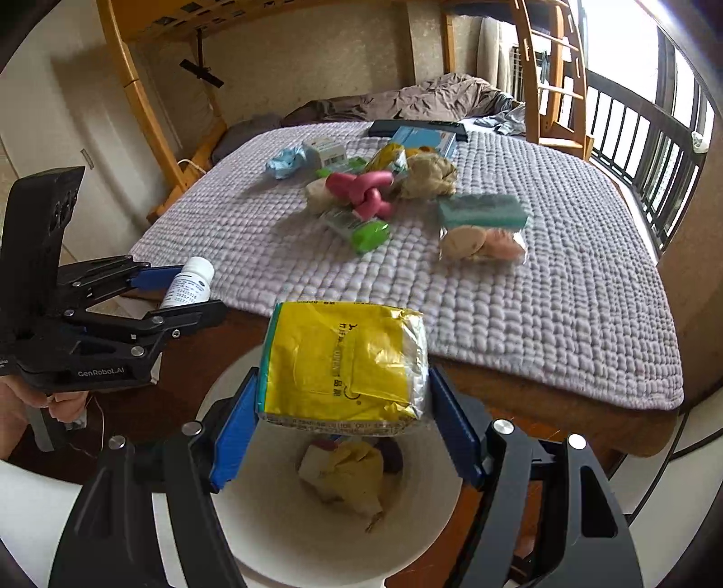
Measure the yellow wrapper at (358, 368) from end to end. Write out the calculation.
Real size: about 6.7 cm
Opposite edges: (262, 360), (427, 375)
Apparent size = sqrt((427 - 262)^2 + (375 - 360)^2) = 166 px
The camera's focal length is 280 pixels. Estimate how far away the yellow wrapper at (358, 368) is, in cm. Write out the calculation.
Depth = focal length * real size / apparent size = 280 * 6.7 / 166 = 11.3 cm
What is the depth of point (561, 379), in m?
0.144
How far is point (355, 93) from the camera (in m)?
1.913
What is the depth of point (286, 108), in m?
1.882
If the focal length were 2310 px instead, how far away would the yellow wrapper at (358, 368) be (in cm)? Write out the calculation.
Depth = focal length * real size / apparent size = 2310 * 6.7 / 166 = 93.2 cm
